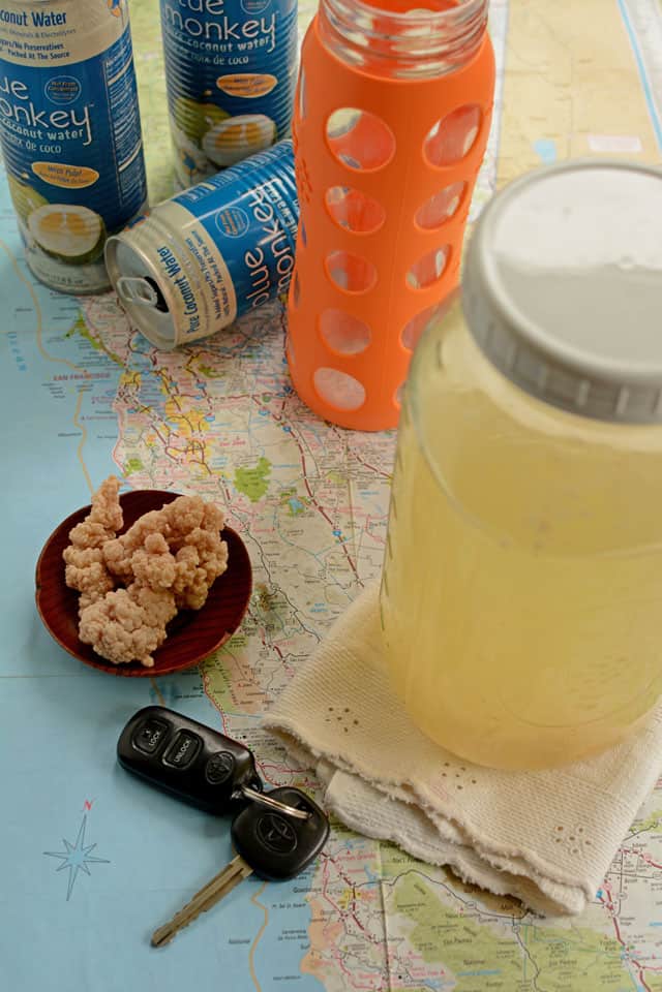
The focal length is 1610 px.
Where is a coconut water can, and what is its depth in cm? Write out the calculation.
Location: (209, 251)
Edge pixels: (130, 319), (294, 177)
Size in the image = sqrt((294 - 130)^2 + (319 - 177)^2) = 217 px
Physical size: about 9.8 cm
Depth = focal length * physical size / size in the image = 1610 * 9.8 / 217 = 72.7 cm
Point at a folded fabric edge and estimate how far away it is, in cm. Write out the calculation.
Location: (449, 850)
Edge pixels: (263, 723), (576, 912)
Size in the image = sqrt((576 - 263)^2 + (912 - 723)^2) = 366 px
Physical size: about 13.7 cm
Depth = focal length * physical size / size in the image = 1610 * 13.7 / 366 = 60.3 cm
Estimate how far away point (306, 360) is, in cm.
72.2
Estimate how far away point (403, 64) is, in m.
0.607
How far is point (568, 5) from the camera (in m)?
0.933
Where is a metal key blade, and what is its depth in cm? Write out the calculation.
Location: (204, 900)
Edge pixels: (152, 946), (246, 863)
Size in the image = sqrt((246 - 152)^2 + (946 - 863)^2) = 125 px
Physical size: about 4.7 cm
Depth = focal length * physical size / size in the image = 1610 * 4.7 / 125 = 60.5 cm
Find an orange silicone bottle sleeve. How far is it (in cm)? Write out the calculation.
Location: (378, 222)
Edge pixels: (340, 424), (402, 80)
Size in the image = sqrt((402 - 340)^2 + (424 - 80)^2) = 350 px
Physical size: about 14.4 cm
Depth = focal length * physical size / size in the image = 1610 * 14.4 / 350 = 66.2 cm
